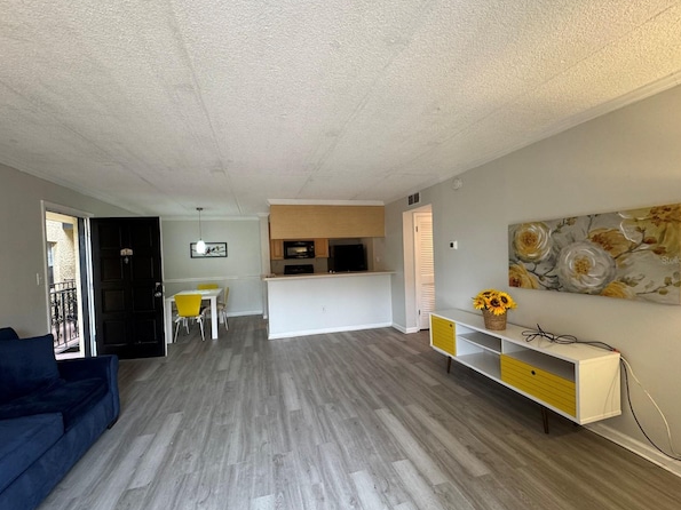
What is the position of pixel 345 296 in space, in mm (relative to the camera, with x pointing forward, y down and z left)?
(5519, 792, -84)

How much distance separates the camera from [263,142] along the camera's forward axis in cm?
257

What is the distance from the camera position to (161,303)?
175 inches

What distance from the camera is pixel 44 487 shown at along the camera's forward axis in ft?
5.57

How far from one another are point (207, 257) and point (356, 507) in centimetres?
670

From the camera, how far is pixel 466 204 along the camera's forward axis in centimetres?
358

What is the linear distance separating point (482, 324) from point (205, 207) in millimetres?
5310

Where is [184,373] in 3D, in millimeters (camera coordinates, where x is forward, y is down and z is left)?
(3717, 1515, 1985)

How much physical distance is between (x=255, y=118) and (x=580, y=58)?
195 centimetres

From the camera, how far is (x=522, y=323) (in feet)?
9.44

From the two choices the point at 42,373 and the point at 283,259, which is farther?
the point at 283,259

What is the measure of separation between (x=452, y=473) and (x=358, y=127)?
2533 millimetres

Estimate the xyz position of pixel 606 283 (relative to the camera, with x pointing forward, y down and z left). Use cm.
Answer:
(213, 20, -191)

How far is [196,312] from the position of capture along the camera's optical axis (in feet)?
16.9

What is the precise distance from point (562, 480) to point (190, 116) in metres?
3.39

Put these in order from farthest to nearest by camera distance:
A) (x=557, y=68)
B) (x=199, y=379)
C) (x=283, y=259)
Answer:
1. (x=283, y=259)
2. (x=199, y=379)
3. (x=557, y=68)

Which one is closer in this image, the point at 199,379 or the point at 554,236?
the point at 554,236

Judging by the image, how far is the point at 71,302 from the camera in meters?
5.75

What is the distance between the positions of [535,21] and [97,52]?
200 cm

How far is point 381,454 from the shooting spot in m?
2.09

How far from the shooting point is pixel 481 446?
2.15 meters

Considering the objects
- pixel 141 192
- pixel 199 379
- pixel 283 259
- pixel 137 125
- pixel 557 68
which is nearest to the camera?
pixel 557 68

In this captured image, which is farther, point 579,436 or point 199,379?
point 199,379
